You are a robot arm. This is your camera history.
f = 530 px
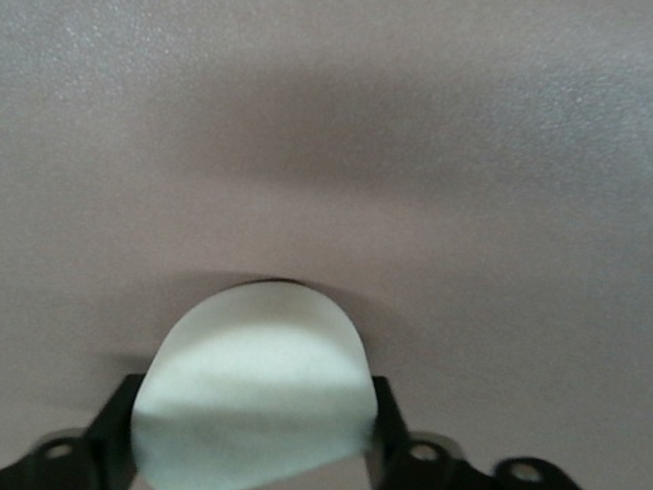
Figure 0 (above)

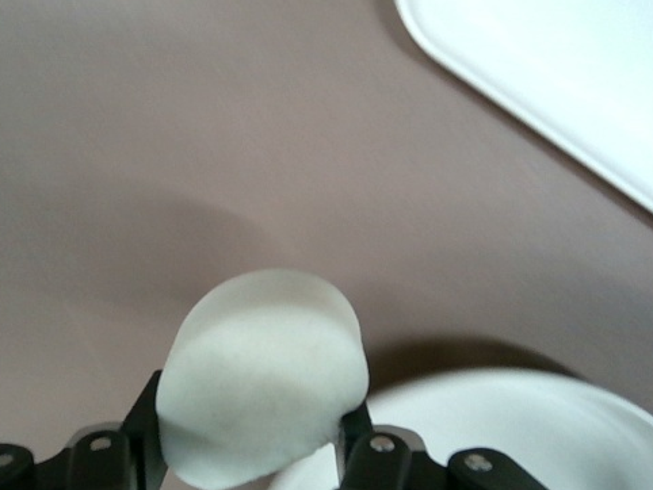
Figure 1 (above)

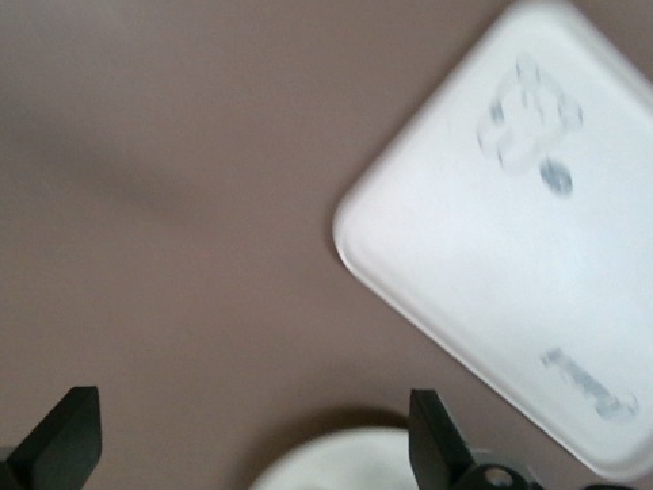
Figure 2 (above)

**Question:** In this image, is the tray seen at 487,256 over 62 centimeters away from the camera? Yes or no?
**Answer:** No.

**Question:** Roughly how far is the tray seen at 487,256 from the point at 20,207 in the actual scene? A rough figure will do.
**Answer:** About 32 centimeters.

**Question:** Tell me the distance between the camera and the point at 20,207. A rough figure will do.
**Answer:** About 33 centimeters.

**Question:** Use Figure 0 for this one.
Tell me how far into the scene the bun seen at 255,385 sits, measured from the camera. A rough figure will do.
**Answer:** About 13 centimeters.

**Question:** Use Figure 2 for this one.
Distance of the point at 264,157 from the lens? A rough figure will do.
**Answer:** About 34 centimeters.

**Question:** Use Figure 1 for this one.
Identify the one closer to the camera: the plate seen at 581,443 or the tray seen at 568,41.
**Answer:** The tray.

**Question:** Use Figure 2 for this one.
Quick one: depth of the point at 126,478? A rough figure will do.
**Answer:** About 38 centimeters.

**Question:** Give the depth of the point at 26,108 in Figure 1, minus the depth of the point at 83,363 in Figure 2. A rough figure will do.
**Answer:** -16 centimeters.

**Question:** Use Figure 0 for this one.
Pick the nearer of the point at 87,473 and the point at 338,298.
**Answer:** The point at 87,473.

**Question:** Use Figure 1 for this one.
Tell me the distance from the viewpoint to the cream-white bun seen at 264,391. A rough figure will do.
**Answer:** About 13 centimeters.

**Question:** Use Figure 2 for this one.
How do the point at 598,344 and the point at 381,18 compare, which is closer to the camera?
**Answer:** The point at 381,18.

